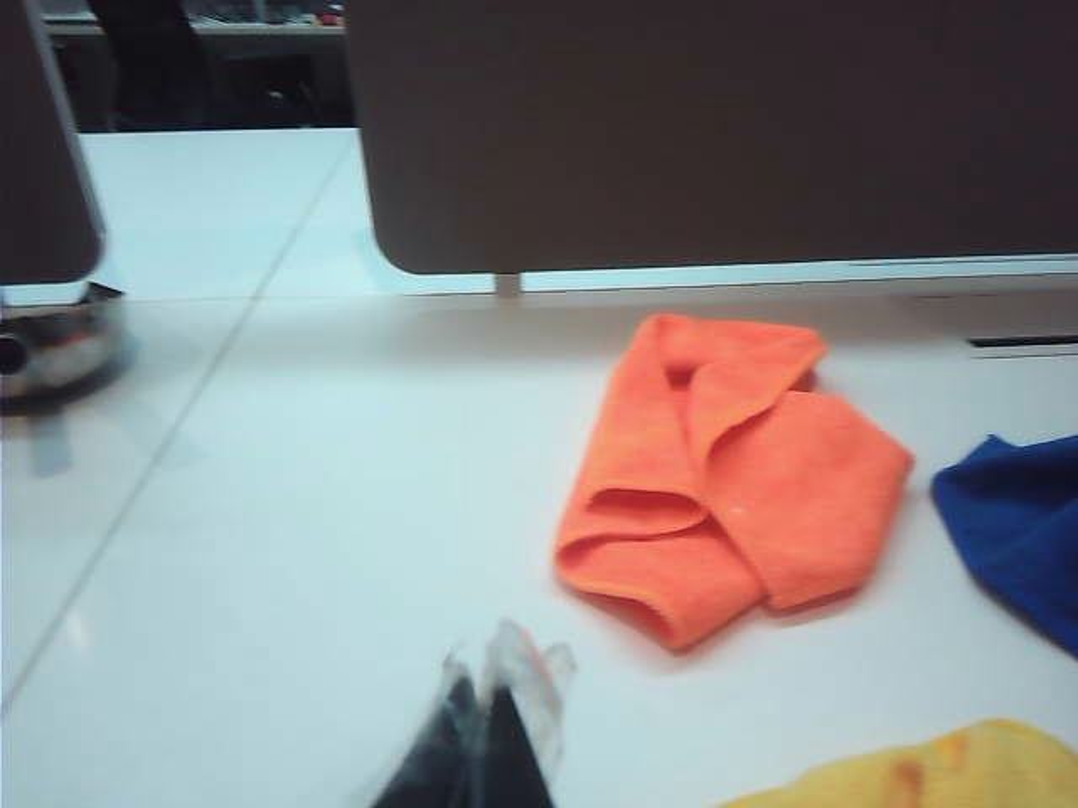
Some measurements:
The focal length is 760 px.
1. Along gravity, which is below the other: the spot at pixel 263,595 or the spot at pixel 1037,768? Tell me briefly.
The one that's lower is the spot at pixel 263,595.
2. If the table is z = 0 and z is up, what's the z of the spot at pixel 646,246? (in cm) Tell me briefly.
Relative to the table, the height of the spot at pixel 646,246 is 3.9 cm.
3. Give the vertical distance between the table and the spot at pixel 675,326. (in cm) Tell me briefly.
The spot at pixel 675,326 is 3.1 cm above the table.
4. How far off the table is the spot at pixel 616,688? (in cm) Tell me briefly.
Measured up from the table, the spot at pixel 616,688 is at 0.0 cm.
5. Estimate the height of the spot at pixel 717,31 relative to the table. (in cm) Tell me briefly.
Measured up from the table, the spot at pixel 717,31 is at 19.1 cm.
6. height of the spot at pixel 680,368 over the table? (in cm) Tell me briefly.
Measured up from the table, the spot at pixel 680,368 is at 1.8 cm.
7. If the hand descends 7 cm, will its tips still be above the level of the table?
Yes.
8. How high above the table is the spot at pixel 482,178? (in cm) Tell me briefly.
The spot at pixel 482,178 is 9.6 cm above the table.
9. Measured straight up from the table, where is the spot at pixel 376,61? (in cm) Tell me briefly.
Measured up from the table, the spot at pixel 376,61 is at 17.5 cm.
